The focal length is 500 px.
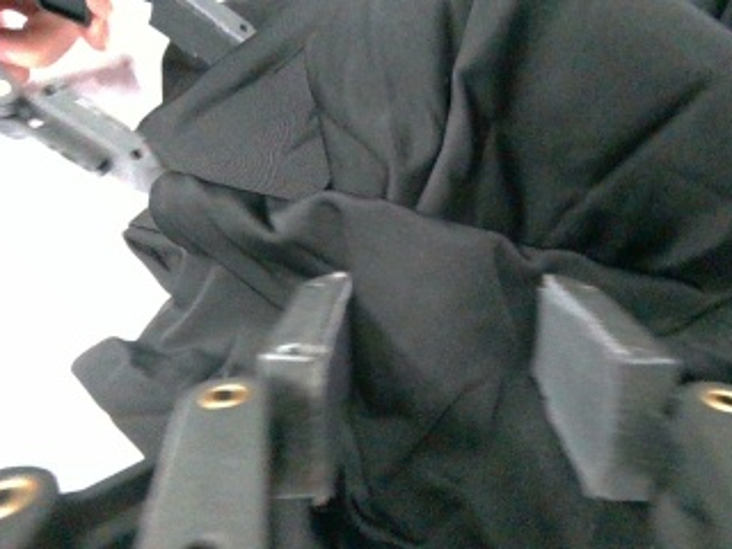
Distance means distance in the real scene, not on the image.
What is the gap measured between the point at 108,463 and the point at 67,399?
1.26 inches

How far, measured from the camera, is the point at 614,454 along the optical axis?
0.065 metres

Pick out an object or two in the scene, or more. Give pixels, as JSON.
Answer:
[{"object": "cloth", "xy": [598, 147]}]

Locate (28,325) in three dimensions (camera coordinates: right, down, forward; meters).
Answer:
(-0.108, 0.017, 0.164)

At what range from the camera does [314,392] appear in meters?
0.067

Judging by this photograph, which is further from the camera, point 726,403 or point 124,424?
point 124,424

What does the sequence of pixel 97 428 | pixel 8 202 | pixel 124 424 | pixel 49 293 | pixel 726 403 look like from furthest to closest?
pixel 8 202 → pixel 49 293 → pixel 97 428 → pixel 124 424 → pixel 726 403

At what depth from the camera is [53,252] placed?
179 mm

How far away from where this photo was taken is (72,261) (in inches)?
6.82

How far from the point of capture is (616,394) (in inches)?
2.49

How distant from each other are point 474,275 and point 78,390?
121mm

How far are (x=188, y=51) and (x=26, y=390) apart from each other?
0.128 meters

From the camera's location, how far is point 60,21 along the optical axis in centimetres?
20.1

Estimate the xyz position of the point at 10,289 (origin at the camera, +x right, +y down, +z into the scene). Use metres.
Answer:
(-0.121, 0.005, 0.176)

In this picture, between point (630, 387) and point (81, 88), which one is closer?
point (630, 387)

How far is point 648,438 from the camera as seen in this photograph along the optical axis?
0.210 ft

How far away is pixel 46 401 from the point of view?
0.483ft
